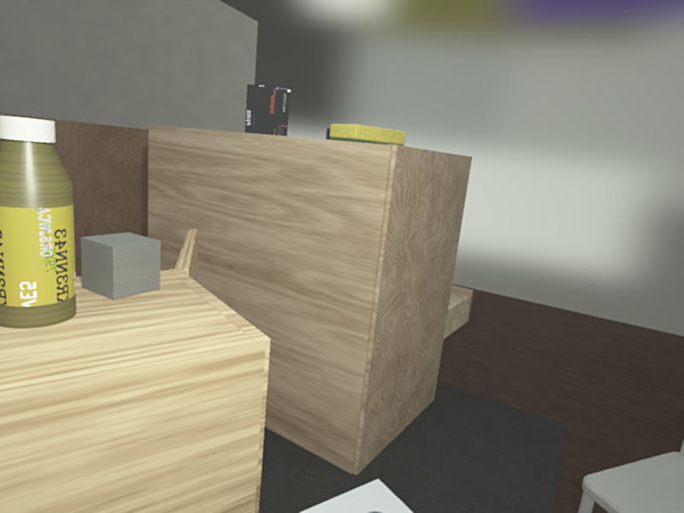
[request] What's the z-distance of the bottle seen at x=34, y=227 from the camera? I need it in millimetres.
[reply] 279
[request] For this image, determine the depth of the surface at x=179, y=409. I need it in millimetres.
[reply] 278
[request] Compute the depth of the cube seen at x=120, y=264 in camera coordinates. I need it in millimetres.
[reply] 353
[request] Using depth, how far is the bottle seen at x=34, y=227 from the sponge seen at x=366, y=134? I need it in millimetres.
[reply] 459
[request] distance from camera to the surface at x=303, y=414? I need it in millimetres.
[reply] 666
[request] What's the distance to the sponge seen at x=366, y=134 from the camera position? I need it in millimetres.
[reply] 649
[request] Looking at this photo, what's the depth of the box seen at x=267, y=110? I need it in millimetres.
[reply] 679
